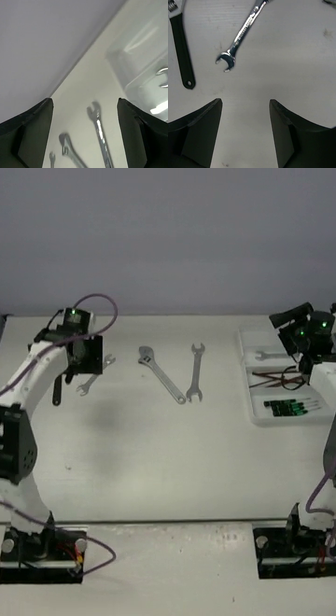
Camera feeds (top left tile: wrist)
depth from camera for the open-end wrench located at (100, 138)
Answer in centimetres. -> 41.0 cm
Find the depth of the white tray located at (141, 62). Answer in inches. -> 12.8 in
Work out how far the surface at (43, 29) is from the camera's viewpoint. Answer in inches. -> 14.8 in
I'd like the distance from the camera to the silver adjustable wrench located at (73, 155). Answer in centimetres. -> 48.8 cm
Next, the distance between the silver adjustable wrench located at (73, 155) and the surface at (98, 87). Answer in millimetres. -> 216 mm
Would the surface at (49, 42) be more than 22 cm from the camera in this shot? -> yes
